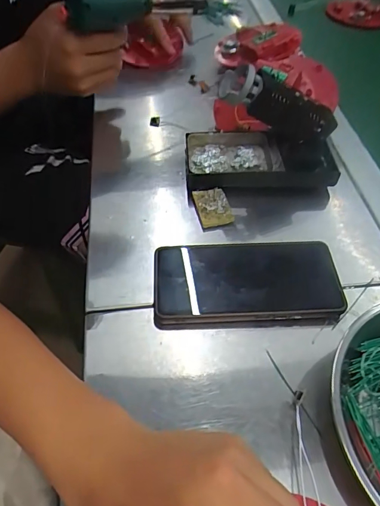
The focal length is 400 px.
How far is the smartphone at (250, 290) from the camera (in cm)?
35.7
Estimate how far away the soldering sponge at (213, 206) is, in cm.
41.9
